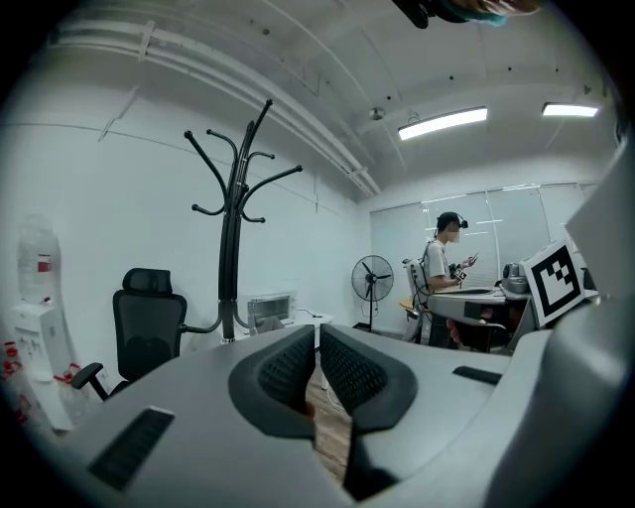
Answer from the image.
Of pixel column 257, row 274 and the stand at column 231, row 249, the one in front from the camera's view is the stand at column 231, row 249.
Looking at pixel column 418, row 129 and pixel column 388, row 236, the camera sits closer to pixel column 418, row 129.
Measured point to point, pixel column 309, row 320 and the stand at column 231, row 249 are 104 cm apart.
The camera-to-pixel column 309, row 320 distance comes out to 122 cm.
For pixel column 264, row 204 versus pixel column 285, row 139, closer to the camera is pixel column 264, row 204.
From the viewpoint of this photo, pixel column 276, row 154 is 172 cm away.
